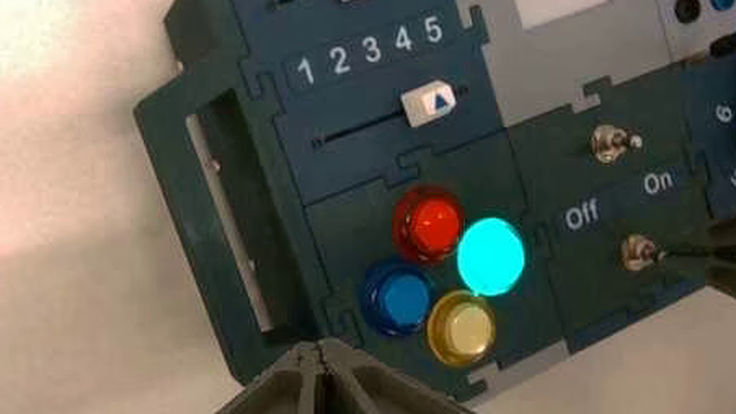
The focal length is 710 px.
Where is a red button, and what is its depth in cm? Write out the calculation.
Location: (425, 211)
Endpoints: (428, 188), (428, 261)
Span in pixels = 261 - 188 = 73 px
Real span ≈ 3.0 cm
Depth = focal length · real span / span in pixels = 710 · 3.0 / 73 = 29.2 cm
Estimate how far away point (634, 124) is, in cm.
32.8
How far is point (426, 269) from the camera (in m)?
0.298
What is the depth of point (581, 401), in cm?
43.4
